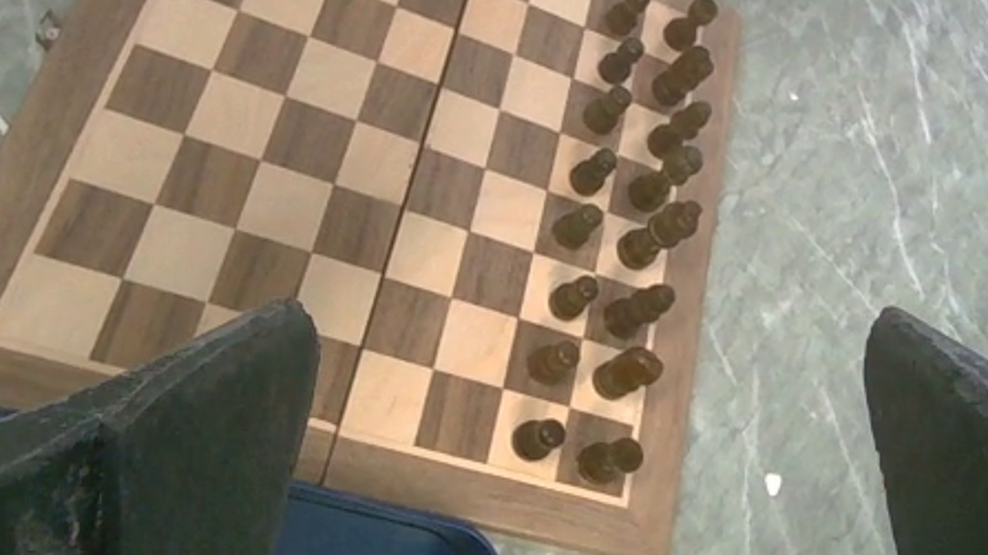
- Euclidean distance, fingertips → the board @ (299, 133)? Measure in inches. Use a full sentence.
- From the end effector fingertips to the board @ (299, 133) it is 10.8 in.
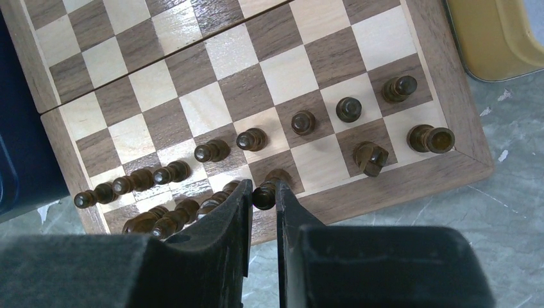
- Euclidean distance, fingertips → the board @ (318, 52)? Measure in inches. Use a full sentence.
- From the end effector fingertips to the board @ (318, 52) it is 3.6 in.
